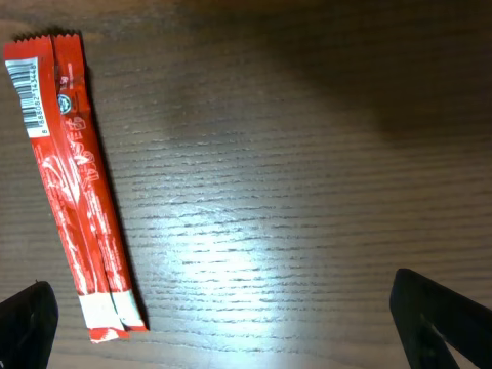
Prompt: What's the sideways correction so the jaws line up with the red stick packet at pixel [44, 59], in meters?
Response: It comes to 0.071 m to the left.

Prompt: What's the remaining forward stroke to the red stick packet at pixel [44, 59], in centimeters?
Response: Approx. 7.3 cm.

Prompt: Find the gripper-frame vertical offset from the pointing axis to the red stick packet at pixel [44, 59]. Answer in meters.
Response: It's 0.061 m up.

